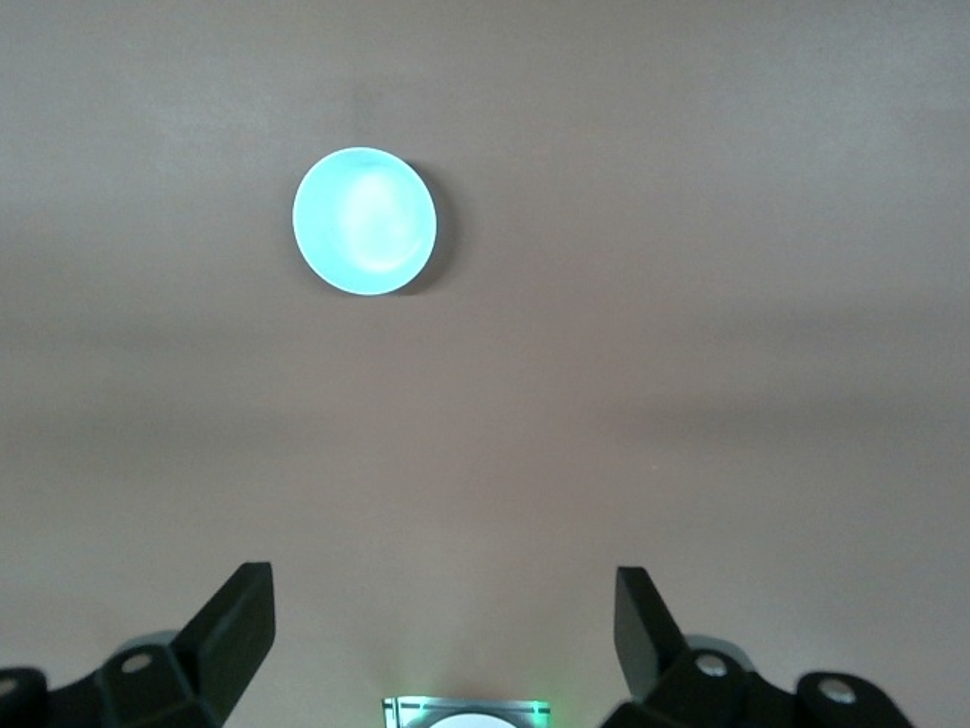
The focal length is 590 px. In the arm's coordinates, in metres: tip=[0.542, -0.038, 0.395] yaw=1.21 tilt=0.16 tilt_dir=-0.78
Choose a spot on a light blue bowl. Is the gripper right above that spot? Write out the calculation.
Light blue bowl: pixel (366, 223)
Spot straight below the gripper: (501, 317)
Error right in the image ≈ -0.120 m
Error up in the image ≈ 0.087 m
Image right, in the arm's axes = (cos(yaw), sin(yaw)) = (cos(1.21), sin(1.21)) = (0.353, 0.936)
Image up, in the arm's axes = (-sin(yaw), cos(yaw)) = (-0.936, 0.353)
Move = error right × image right + error up × image up = -0.120 × (0.353, 0.936) + 0.087 × (-0.936, 0.353) = (-0.124, -0.082) m
Goal = tip + move = (0.542, -0.038) + (-0.124, -0.082) = (0.418, -0.120) m
Distance to move = √((-0.124)² + (-0.082)²) = 0.149 m
Lined up (within 0.02 m)? 0.149 ≥ 0.02, so no
